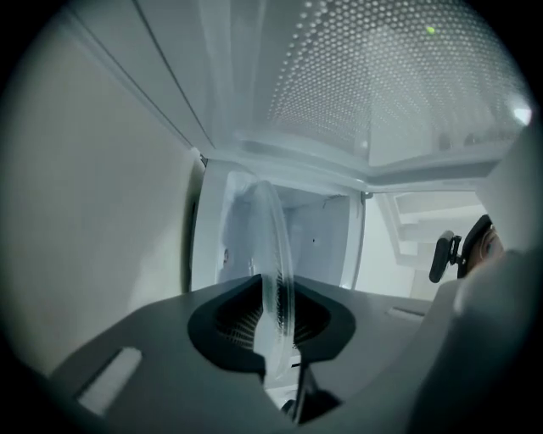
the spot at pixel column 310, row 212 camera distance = 30 cm.
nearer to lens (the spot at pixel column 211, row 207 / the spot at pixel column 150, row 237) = The spot at pixel column 150, row 237.
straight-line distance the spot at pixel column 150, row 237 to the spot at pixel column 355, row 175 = 21 cm.
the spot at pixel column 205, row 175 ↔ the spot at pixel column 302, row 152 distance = 11 cm.
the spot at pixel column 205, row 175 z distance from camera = 13 cm.
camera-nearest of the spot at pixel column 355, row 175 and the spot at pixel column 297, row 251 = The spot at pixel column 355, row 175.
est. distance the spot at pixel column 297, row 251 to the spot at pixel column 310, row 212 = 12 cm.
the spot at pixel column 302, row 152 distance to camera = 11 cm.
